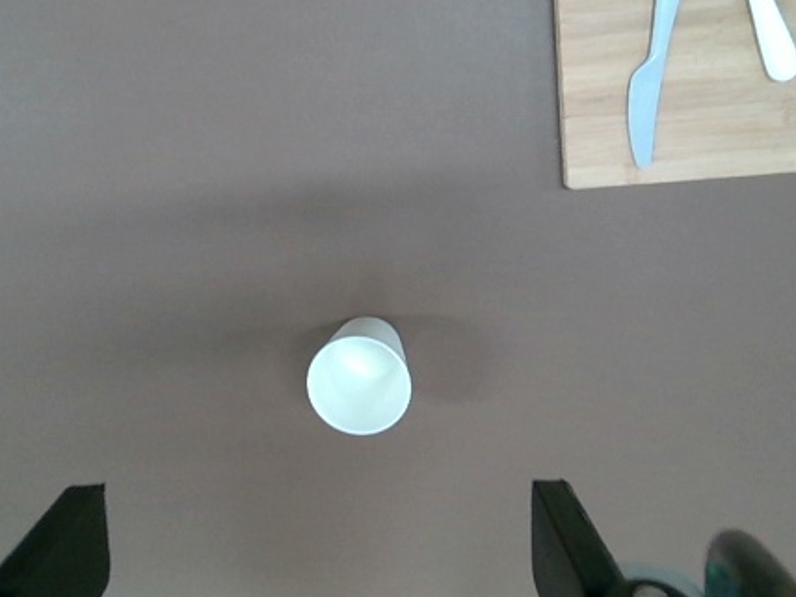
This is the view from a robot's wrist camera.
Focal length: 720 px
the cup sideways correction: Right: 0.9 cm
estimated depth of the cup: 54.4 cm
